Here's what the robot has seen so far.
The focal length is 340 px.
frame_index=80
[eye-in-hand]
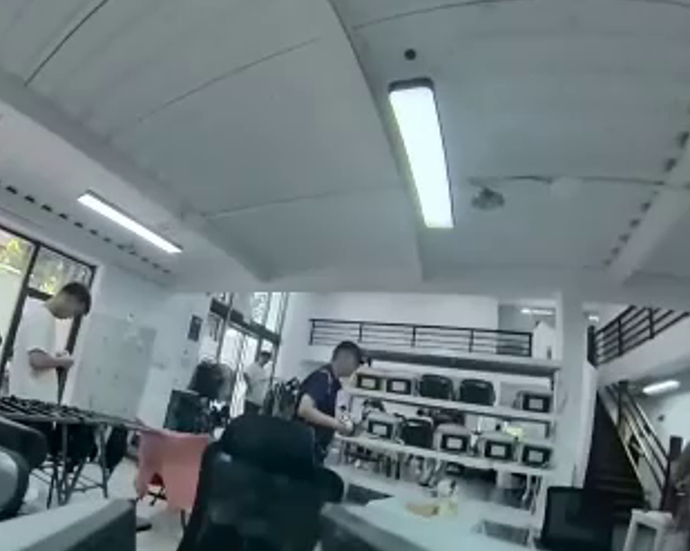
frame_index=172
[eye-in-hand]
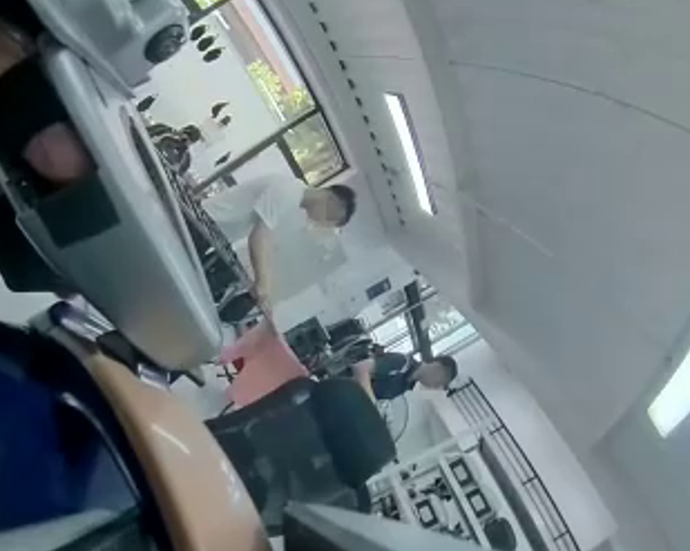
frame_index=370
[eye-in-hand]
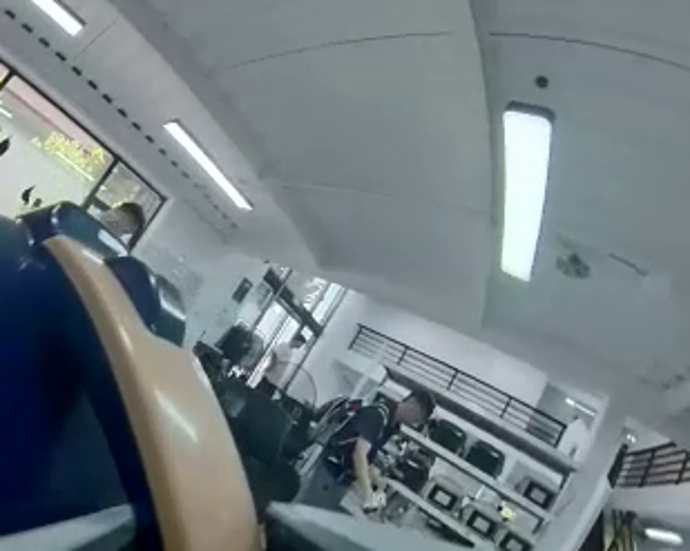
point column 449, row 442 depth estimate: 262 centimetres
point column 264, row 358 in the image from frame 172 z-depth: 240 centimetres
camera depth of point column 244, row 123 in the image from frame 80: 208 centimetres
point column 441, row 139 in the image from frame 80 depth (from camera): 169 centimetres
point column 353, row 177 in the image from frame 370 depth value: 274 centimetres
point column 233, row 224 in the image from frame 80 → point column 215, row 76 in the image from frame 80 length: 169 centimetres
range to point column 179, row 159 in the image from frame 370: 371 centimetres
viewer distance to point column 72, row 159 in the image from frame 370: 310 centimetres
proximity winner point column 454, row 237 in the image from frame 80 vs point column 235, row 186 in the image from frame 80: Point column 235, row 186 in the image from frame 80
